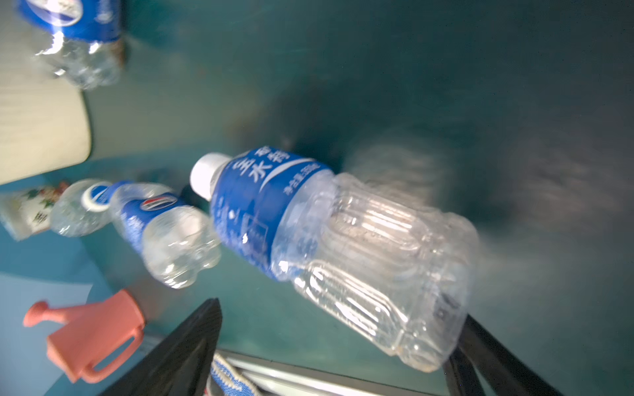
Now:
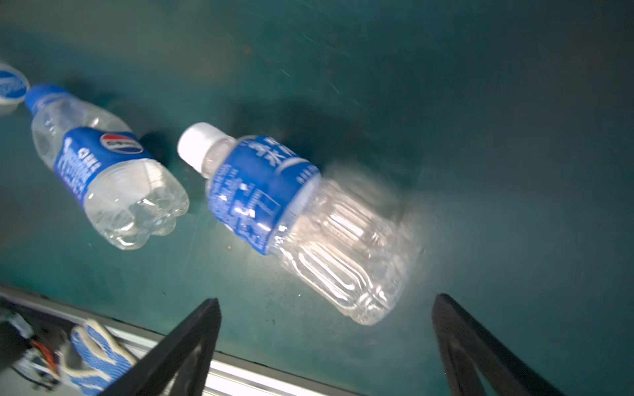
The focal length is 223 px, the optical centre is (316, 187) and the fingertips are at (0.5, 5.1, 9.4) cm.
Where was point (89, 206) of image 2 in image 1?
[146, 259]
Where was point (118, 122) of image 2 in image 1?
[160, 188]
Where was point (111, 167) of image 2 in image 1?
[150, 223]
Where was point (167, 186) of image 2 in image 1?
[194, 224]
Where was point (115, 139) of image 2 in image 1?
[153, 201]
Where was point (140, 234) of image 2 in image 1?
[187, 271]
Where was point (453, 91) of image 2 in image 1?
out of view
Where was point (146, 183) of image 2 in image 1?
[176, 227]
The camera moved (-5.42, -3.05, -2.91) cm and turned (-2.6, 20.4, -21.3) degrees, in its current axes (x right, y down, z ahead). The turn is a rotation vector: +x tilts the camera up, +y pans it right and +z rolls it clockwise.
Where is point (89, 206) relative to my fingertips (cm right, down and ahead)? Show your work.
Match in image 1: (146, 259)
Lens distortion: small
Corrected for the turn = (146, 259) rotated by (2.6, -20.4, 21.3) degrees = (-58, 163)
Shift in x = -58 - 89 = -147 px
Pixels from centre = -58 - 316 = -374 px
Depth = (focal length * move right - pixels from centre * move ahead) / shift = (223 * (-5.42) - (-374) * (-2.91)) / (-147) = (-1208.66 - 1088.34) / (-147) = -2297 / (-147) = 15.6 cm
Right of the camera ≈ -16.0 cm
Down from the camera ≈ 1.2 cm
Offset = (right, down, depth) - fingertips = (-16.0, 1.2, 15.6) - (0.5, 5.1, 9.4) = (-16.5, -3.9, 6.2) cm
If I closed now, would that point be between the fingertips? no
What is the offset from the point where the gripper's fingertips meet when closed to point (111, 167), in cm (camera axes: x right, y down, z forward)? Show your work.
Match in image 1: (150, 223)
Lens distortion: small
Corrected for the turn = (150, 223) rotated by (2.6, -20.4, 21.3) degrees = (-28, 115)
Shift in x = -28 - 111 = -139 px
Pixels from centre = -28 - 316 = -344 px
Depth = (focal length * move right - pixels from centre * move ahead) / shift = (223 * (-5.42) - (-344) * (-2.91)) / (-139) = (-1208.66 - 1001.04) / (-139) = -2209.7 / (-139) = 15.9 cm
Right of the camera ≈ -14.8 cm
Down from the camera ≈ -1.3 cm
Offset = (right, down, depth) - fingertips = (-14.8, -1.3, 15.9) - (0.5, 5.1, 9.4) = (-15.3, -6.4, 6.5) cm
If I closed now, would that point be between the fingertips? no
